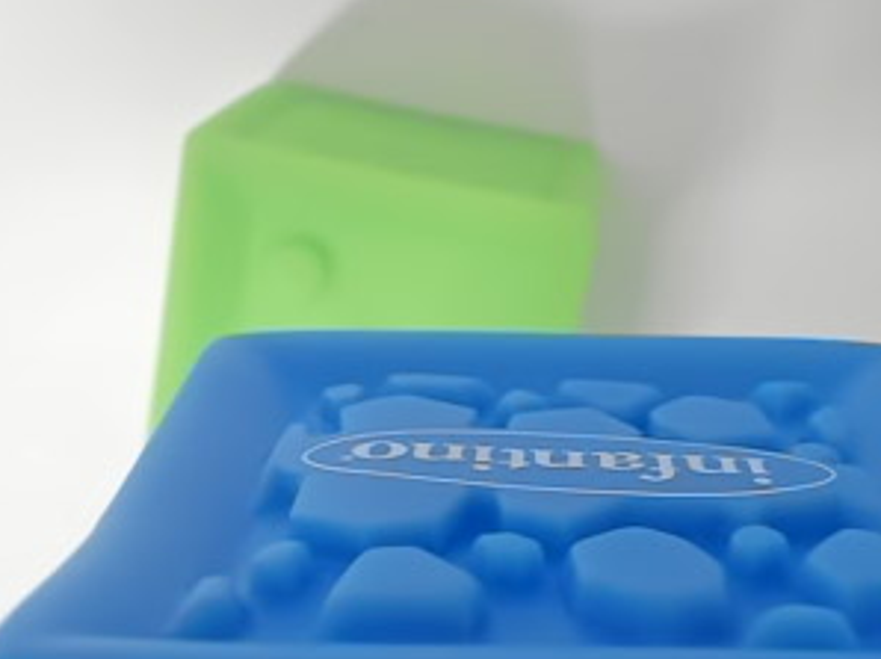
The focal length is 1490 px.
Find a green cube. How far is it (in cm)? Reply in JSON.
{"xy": [332, 208], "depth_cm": 19.3}
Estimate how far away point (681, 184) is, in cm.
24.1
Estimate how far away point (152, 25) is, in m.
0.235
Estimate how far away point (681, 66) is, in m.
0.236
